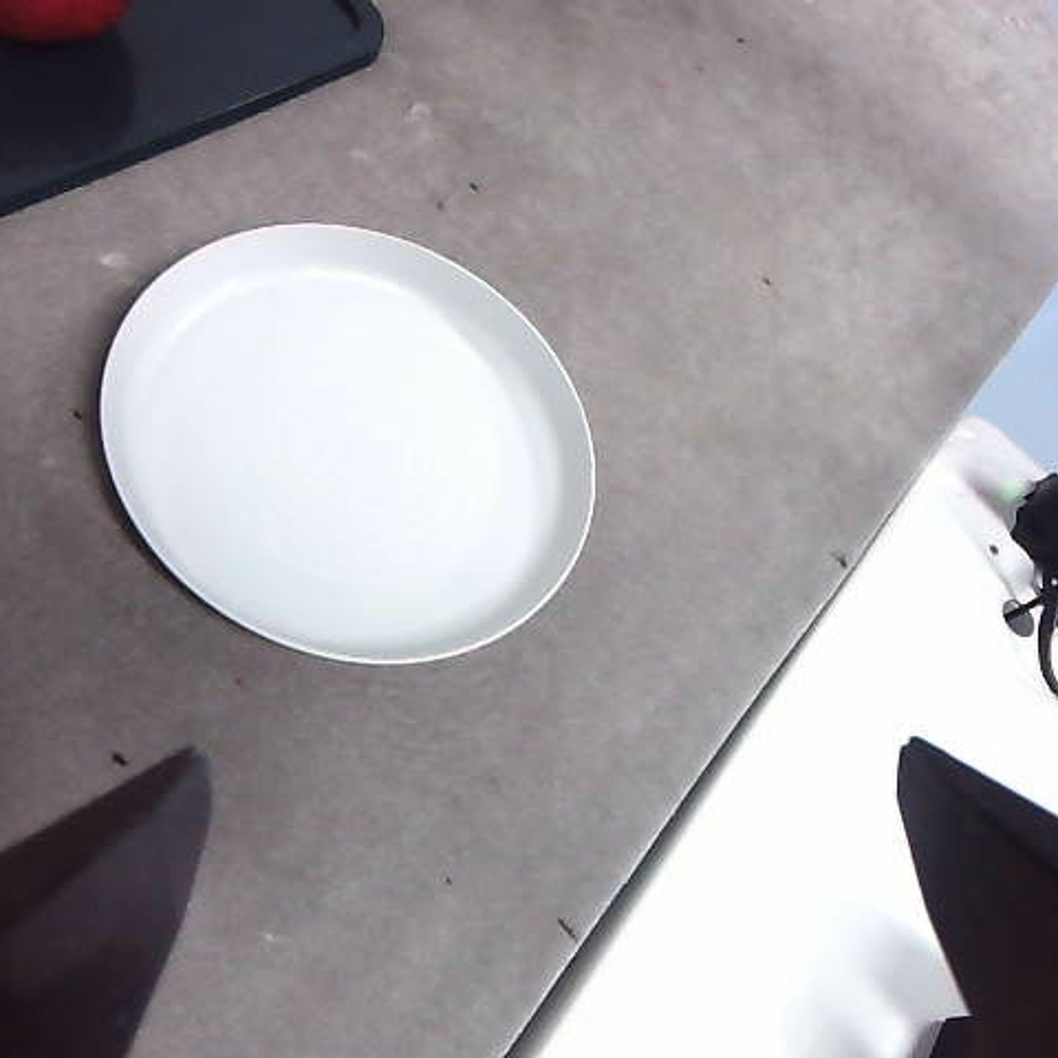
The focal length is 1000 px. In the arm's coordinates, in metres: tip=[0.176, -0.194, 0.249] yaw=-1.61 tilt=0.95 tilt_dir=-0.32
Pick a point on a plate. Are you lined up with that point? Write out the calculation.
Plate: pixel (349, 441)
Where the gripper would land if lowered vertically: (295, 991)
Gap right in the picture ≈ -0.008 m (measured parallel to the ground, though from here the point appears right of the landing spot)
Gap up in the picture ≈ 0.193 m
Picture right, in the arm's axes = (cos(yaw), sin(yaw)) = (cos(-1.61), sin(-1.61)) = (-0.039, -0.999)
Picture up, in the arm's axes = (-sin(yaw), cos(yaw)) = (0.999, -0.039)
Move = gap right × picture right + gap up × picture up = -0.008 × (-0.039, -0.999) + 0.193 × (0.999, -0.039) = (0.193, 0.000) m
Target = tip + move = (0.176, -0.194) + (0.193, 0.000) = (0.369, -0.194) m
Length of the move = √(0.193² + 0.000²) = 0.193 m
Lined up (within 0.02 m)? 0.193 ≥ 0.02, so no
